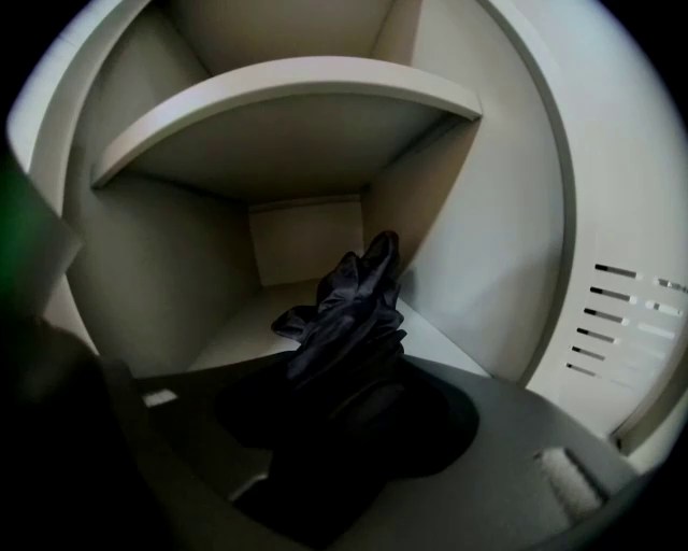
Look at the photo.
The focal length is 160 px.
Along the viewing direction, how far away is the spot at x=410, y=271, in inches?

8.2 inches

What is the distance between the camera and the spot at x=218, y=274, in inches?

8.9 inches

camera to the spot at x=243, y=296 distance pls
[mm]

302 millimeters

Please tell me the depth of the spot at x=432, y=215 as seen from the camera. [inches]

5.7 inches

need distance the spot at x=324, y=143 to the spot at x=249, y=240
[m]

0.315 meters

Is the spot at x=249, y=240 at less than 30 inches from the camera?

Yes

